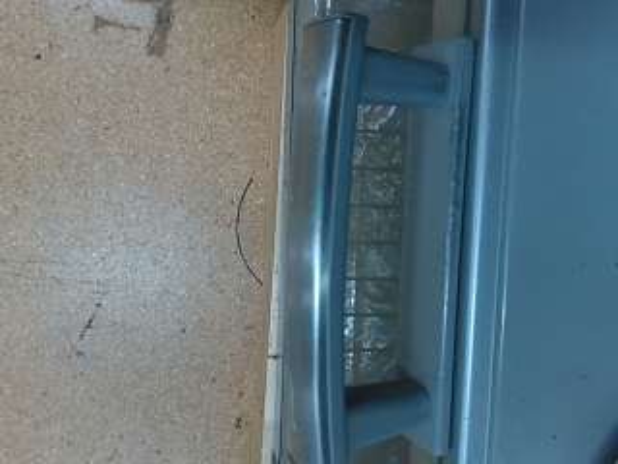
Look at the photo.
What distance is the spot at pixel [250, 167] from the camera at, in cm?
About 40.9 cm.
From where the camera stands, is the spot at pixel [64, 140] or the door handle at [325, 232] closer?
The closer one is the door handle at [325, 232].
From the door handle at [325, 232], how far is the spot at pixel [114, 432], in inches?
I get 12.7 in.
